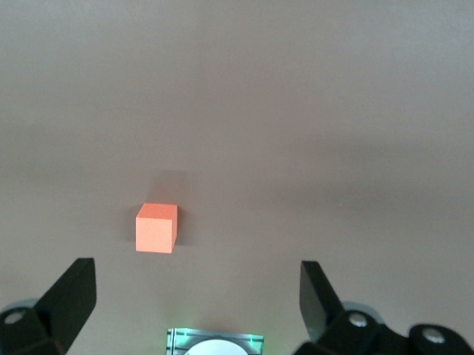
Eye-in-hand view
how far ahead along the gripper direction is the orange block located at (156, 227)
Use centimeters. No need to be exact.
40 cm.
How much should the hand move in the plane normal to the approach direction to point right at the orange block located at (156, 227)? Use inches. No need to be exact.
You'd move 4 in left and 5 in down.
